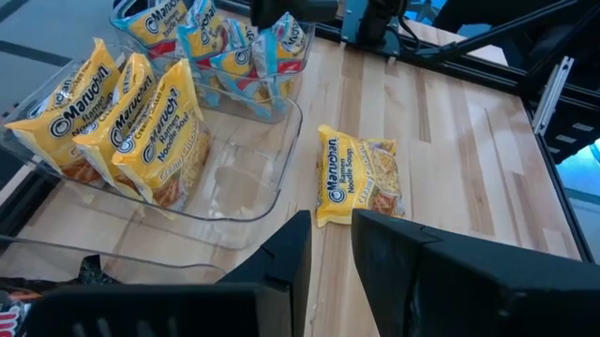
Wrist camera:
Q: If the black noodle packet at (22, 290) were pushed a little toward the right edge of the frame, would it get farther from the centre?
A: No.
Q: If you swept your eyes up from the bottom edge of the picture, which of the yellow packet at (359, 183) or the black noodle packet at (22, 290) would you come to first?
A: The black noodle packet.
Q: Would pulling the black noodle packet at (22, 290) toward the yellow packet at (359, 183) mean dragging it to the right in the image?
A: Yes.
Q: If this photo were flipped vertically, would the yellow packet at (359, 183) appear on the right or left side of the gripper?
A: Right.
